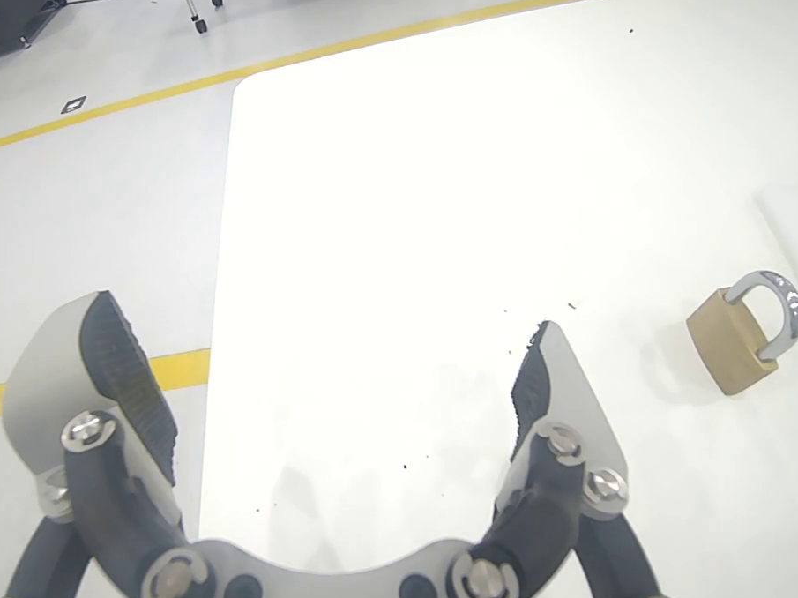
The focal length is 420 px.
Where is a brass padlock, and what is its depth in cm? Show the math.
Position in the image: (734, 349)
Opposite edges: (726, 288), (776, 368)
Apparent size = √((776 - 726)² + (368 - 288)²) = 94 px
Actual size ≈ 4.2 cm
Distance from the camera = focal length × actual size / apparent size = 420 × 4.2 / 94 = 18.8 cm
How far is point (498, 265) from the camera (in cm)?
26.9
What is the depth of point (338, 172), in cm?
34.3
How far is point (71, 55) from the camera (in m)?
2.35
